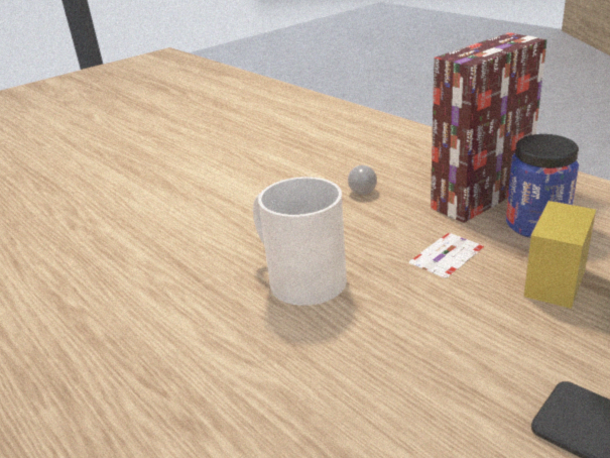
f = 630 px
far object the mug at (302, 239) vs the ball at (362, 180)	the ball
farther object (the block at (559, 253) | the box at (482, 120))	the box
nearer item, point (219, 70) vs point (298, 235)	point (298, 235)
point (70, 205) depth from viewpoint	95.4 centimeters
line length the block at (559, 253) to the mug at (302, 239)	26.3 centimeters
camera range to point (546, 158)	71.1 centimeters
